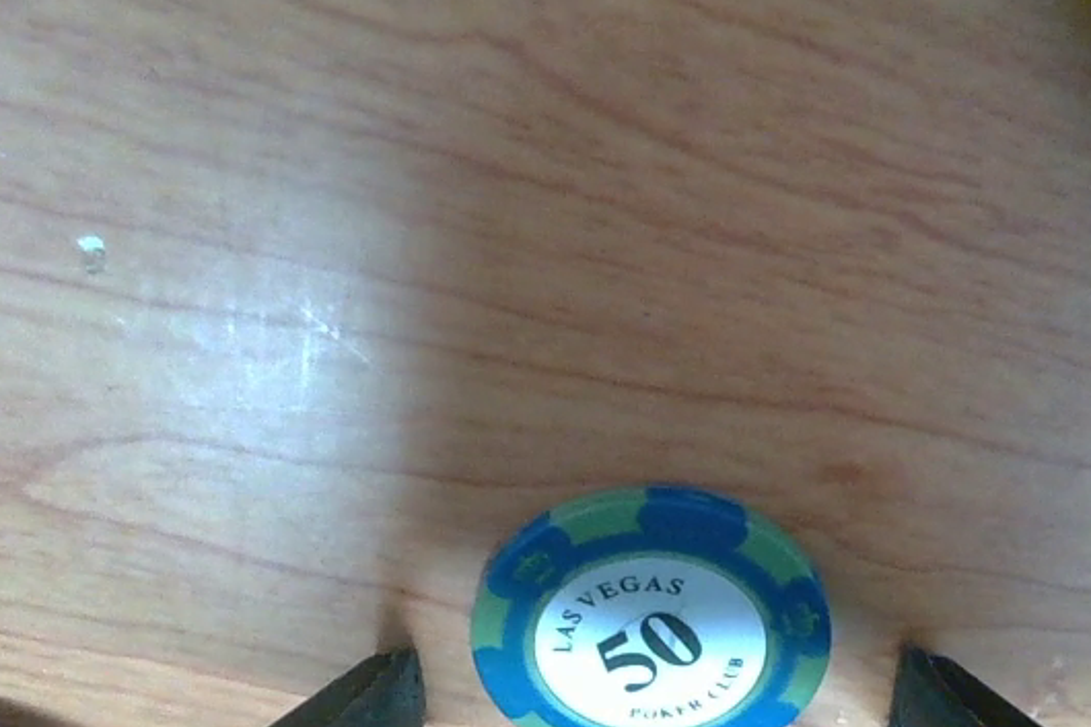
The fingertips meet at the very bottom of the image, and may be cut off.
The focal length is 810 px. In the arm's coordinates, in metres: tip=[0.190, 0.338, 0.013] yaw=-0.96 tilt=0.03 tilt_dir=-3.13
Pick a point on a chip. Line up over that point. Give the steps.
Chip: at (651, 627)
Spot straight below the gripper: (658, 696)
Offset right in the picture: about 0.000 m
Offset up in the picture: about 0.012 m
Picture right, in the arm's axes = (cos(yaw), sin(yaw)) = (cos(-0.96), sin(-0.96)) = (0.574, -0.819)
Picture up, in the arm's axes = (-sin(yaw), cos(yaw)) = (0.819, 0.574)
Move = offset right * picture right + offset up * picture up = 0.000 * (0.574, -0.819) + 0.012 * (0.819, 0.574) = (0.010, 0.007) m
New position = tip + move = (0.190, 0.338) + (0.010, 0.007) = (0.200, 0.345) m
Length of the move = sqrt(0.010^2 + 0.007^2) = 0.012 m
Lined up already (within 0.02 m)? 0.012 < 0.02, so yes
